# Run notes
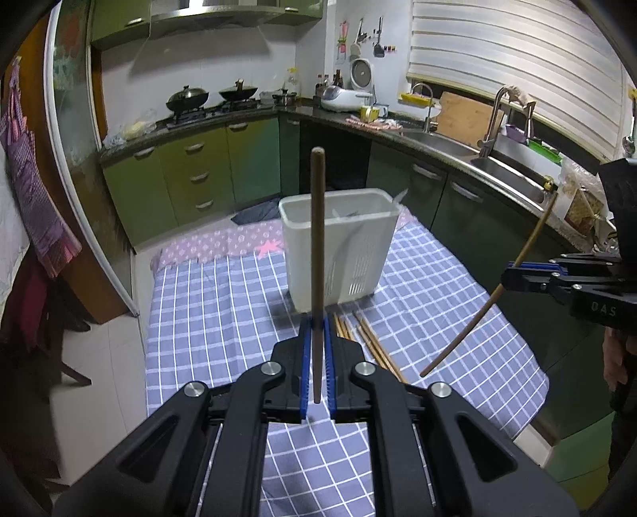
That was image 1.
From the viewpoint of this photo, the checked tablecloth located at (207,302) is 37 cm away.
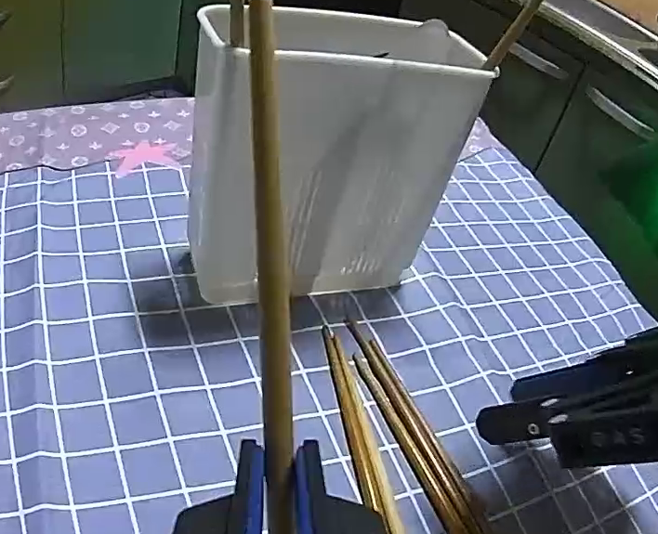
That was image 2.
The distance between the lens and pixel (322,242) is 32 cm.
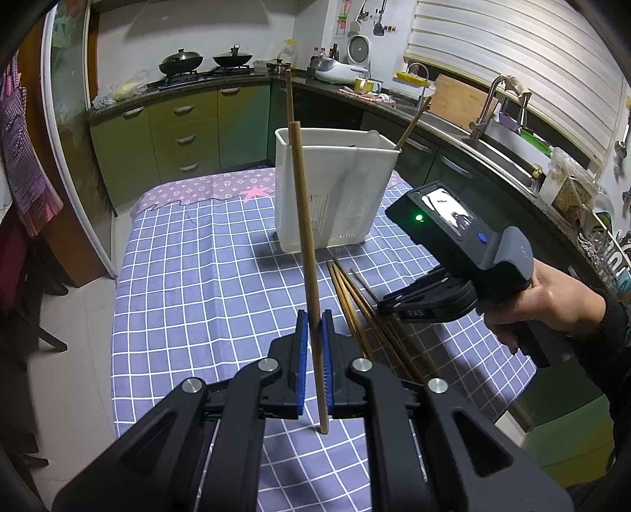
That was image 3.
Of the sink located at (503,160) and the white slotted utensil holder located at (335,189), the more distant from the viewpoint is the sink.
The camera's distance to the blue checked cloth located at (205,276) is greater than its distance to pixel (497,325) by 13 cm.
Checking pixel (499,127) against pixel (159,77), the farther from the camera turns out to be pixel (159,77).
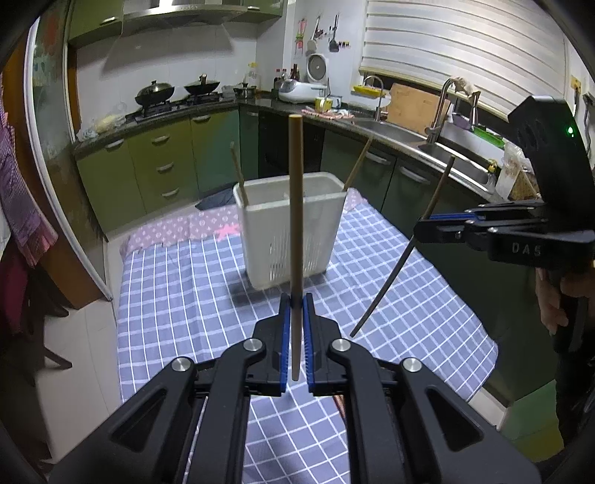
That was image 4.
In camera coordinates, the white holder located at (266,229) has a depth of 28 cm.
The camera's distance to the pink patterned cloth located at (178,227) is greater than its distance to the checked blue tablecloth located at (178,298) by 13 cm.
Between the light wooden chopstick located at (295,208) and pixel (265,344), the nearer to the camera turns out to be pixel (265,344).
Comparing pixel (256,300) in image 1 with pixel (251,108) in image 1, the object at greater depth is pixel (251,108) in image 1.
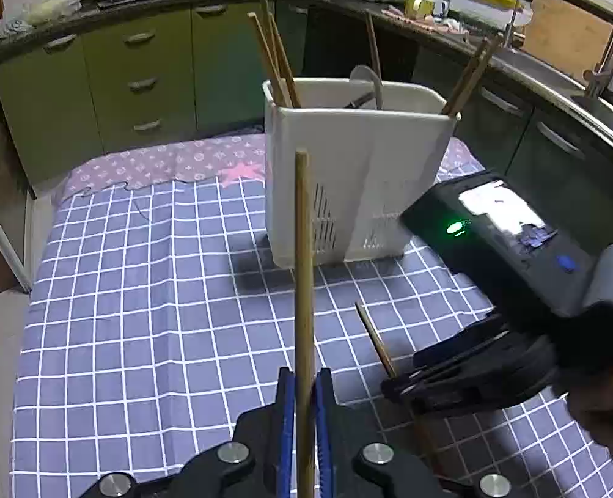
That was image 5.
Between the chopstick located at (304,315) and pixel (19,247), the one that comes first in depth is the chopstick located at (304,315).
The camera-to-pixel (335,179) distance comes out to 28 cm.
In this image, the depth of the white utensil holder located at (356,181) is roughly 28 cm.
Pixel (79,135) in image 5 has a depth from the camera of 143 cm.
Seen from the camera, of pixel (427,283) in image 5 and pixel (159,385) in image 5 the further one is pixel (427,283) in image 5.
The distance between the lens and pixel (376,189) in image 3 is 29 cm.
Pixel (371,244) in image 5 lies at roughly 34 cm from the camera.
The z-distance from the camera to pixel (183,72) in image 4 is 139 cm.
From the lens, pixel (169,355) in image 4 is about 26 cm away.
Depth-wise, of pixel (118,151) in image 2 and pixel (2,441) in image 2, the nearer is pixel (2,441) in image 2.
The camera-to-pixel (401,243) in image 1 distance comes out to 50 cm.
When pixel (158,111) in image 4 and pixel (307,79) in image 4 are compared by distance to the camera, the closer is pixel (158,111) in image 4.
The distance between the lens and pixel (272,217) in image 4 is 27 cm.
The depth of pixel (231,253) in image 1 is 45 cm.
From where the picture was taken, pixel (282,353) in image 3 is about 9 cm away.
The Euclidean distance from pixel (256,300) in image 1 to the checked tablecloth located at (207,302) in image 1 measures 8 cm.
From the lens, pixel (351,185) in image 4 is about 105 cm away.
